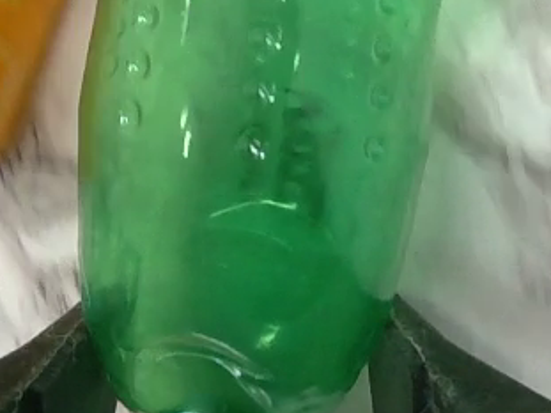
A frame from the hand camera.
Q: What's the camera's distance to the surface at (433,133) (cm)? Leave out the unit.
A: 14.5
Q: Is the surface at (252,300) or the surface at (25,124) the nearer one?
A: surface at (252,300)
Q: Depth estimate for the surface at (303,408), please. Report lengths in cm. Leave out the unit.
A: 11.1
Q: I need the actual distance from the surface at (371,149) to the surface at (147,123), not the on-screen one. Report lengths in cm. Leave out the unit.
A: 3.3
Q: Quick one: depth of the surface at (342,142) (cm)? Leave out the unit.
A: 10.3
Q: What's the camera's distance to the surface at (147,123) (cm)? Leave out the unit.
A: 10.1
Q: How far into the scene is the surface at (371,149), counting from the camera (cm)? Leave out the unit.
A: 10.6
